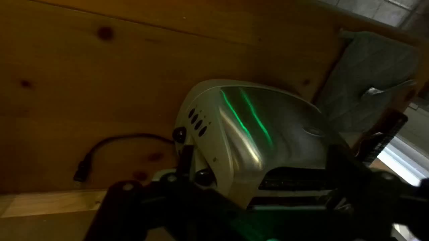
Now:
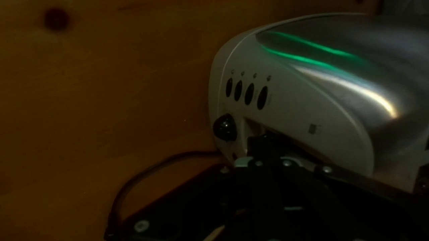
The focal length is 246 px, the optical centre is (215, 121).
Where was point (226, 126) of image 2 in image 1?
[181, 134]
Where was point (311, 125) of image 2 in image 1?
[214, 157]
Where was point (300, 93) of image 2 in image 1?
[218, 139]
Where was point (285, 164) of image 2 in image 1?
on the gripper
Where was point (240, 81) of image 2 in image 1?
[197, 114]
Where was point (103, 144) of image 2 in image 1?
[102, 111]
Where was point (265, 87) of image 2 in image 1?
[206, 126]
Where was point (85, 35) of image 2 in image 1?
[119, 47]
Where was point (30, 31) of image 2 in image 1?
[88, 34]
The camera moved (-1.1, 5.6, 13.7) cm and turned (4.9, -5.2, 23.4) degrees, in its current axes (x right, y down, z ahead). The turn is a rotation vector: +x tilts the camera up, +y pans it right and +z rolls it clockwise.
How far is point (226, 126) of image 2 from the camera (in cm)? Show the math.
In image 1: (181, 134)
Lens distortion: small
Corrected for the turn = (181, 134) rotated by (-4.9, 5.2, -23.4) degrees = (215, 163)
Shift in y = 163 - 126 = 37 px
Pixels from centre = 163 - 121 = 42 px
Depth = (focal length * move down - pixels from centre * move ahead) / shift = (246 * 5.6 - 42 * 13.7) / 37 = (1377.6 - 575.4) / 37 = 802.2 / 37 = 21.7 cm
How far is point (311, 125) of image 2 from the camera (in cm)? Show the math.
In image 1: (214, 157)
Lens distortion: small
Corrected for the turn = (214, 157) rotated by (-4.9, 5.2, -23.4) degrees = (255, 171)
Shift in x = 255 - 311 = -56 px
Pixels from centre = 255 - 215 = 40 px
Depth = (focal length * move right - pixels from centre * move ahead) / shift = (246 * (-1.1) - 40 * 13.7) / (-56) = (-270.6 - 548) / (-56) = -818.6 / (-56) = 14.6 cm
